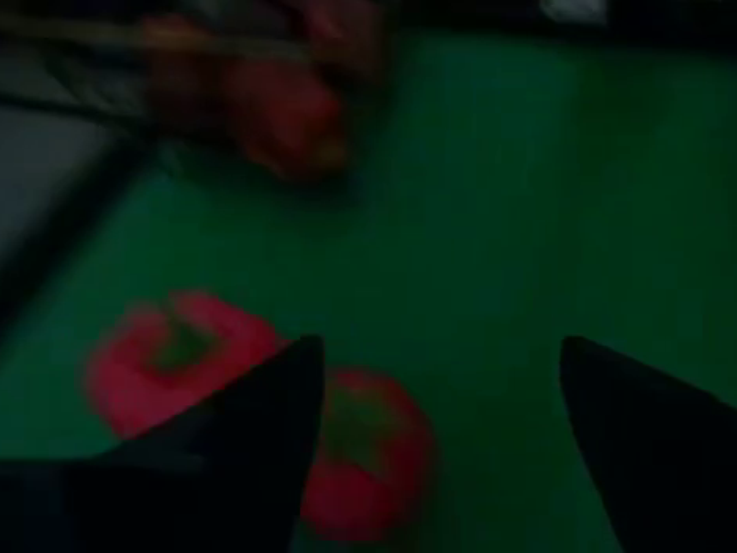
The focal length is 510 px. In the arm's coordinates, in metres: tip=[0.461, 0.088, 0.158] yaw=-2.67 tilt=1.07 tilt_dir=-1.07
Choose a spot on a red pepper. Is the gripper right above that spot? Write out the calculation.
Red pepper: at (186, 347)
Where the gripper would land: (446, 536)
Error right in the picture ~ -0.094 m
Error up in the picture ~ 0.046 m
Picture right, in the arm's axes = (cos(yaw), sin(yaw)) = (cos(-2.67), sin(-2.67)) = (-0.891, -0.454)
Picture up, in the arm's axes = (-sin(yaw), cos(yaw)) = (0.454, -0.891)
Move = error right * picture right + error up * picture up = -0.094 * (-0.891, -0.454) + 0.046 * (0.454, -0.891) = (0.105, 0.002) m
Goal = tip + move = (0.461, 0.088) + (0.105, 0.002) = (0.566, 0.090) m
Length of the move = sqrt(0.105**2 + 0.002**2) = 0.105 m
Lined up (within 0.02 m)? 0.105 >= 0.02, so no
